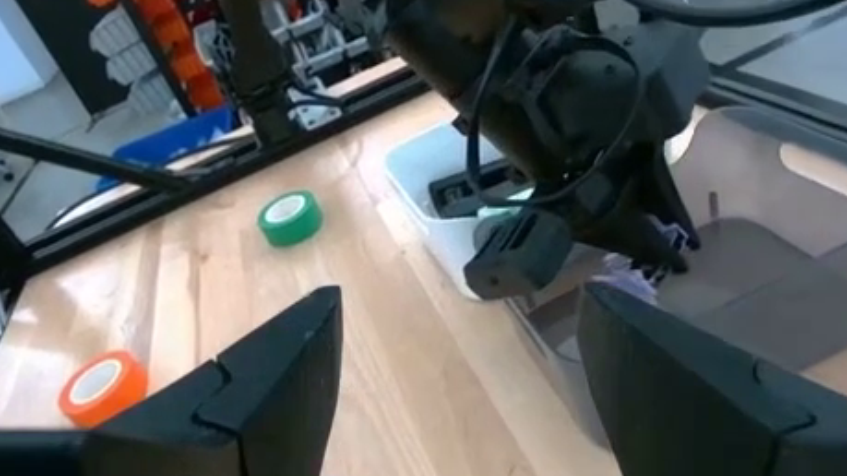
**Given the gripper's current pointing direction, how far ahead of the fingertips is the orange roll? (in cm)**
28.6 cm

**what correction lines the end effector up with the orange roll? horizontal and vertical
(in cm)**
left by 24.0 cm; down by 23.7 cm

